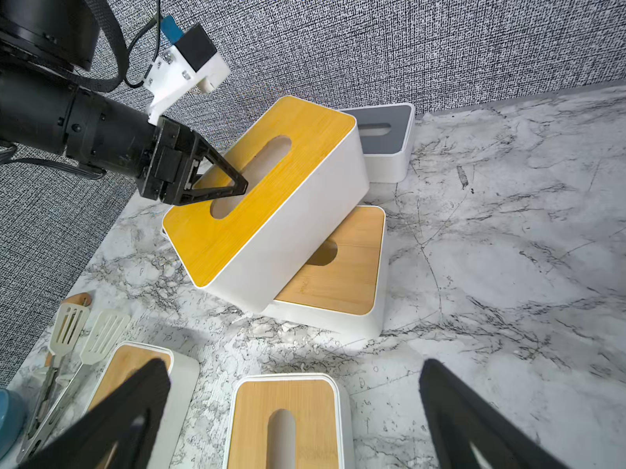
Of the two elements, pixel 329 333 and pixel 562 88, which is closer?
pixel 329 333

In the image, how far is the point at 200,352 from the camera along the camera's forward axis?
41.1 cm

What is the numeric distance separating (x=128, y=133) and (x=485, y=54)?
1.827 ft

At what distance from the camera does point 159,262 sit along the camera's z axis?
21.81 inches

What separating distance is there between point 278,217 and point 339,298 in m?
0.11

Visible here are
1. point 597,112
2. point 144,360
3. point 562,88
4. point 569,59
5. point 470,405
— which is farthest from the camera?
point 562,88

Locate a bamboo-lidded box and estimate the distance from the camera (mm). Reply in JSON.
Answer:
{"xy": [339, 267], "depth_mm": 301}

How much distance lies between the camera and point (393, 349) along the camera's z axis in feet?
1.10

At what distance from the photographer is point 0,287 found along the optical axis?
527mm

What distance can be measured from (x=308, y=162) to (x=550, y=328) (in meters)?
0.31

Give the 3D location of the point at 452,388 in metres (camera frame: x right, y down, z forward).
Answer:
(0.041, 0.043, 0.082)

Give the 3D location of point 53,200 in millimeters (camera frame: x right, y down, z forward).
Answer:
(-651, -80, 610)

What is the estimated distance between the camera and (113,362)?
1.226ft

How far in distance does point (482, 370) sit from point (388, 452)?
0.13m

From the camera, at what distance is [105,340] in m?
0.47

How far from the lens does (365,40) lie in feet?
1.56

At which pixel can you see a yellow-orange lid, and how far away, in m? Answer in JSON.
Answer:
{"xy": [266, 194], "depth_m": 0.243}

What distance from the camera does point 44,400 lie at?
0.44m
